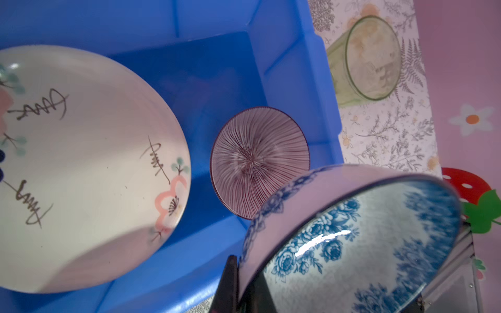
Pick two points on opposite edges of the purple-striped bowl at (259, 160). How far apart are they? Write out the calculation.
Real span ≈ 11.0 cm
Opposite edges: (215, 191), (295, 122)
Apparent span = sqrt((295 - 215)^2 + (191 - 122)^2) = 106 px
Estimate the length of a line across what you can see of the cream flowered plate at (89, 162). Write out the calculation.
Real span ≈ 19.8 cm
Opposite edges: (95, 53), (95, 285)
Apparent span = 285 - 53 = 232 px
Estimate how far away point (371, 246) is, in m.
0.119
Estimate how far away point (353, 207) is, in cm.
11.7
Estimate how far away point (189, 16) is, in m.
0.178
